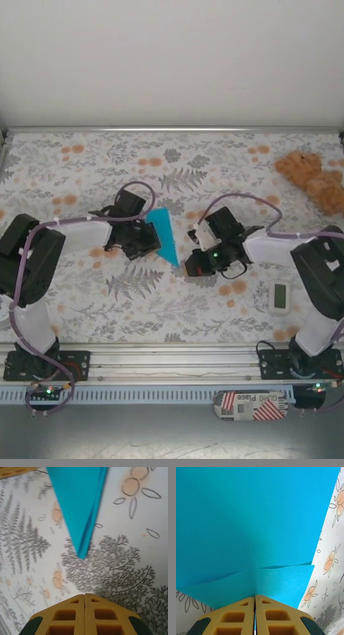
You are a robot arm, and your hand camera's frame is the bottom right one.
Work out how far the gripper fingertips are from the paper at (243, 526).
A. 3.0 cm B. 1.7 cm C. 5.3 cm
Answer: C
